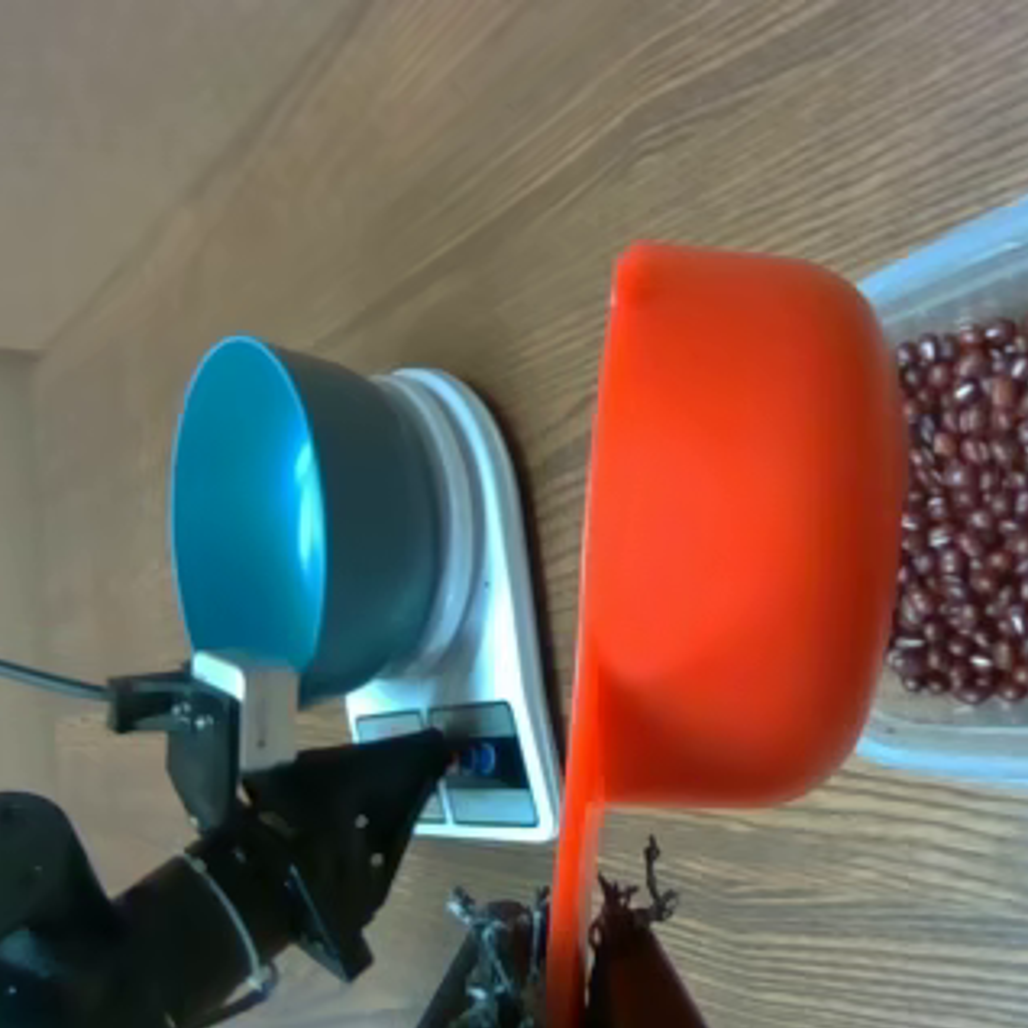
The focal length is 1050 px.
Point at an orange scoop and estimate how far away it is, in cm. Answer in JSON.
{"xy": [745, 425], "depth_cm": 8.7}
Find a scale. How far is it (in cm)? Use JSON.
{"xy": [463, 690], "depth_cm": 46.7}
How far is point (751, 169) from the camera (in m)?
0.36
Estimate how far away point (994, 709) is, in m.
0.26
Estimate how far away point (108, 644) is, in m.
0.93
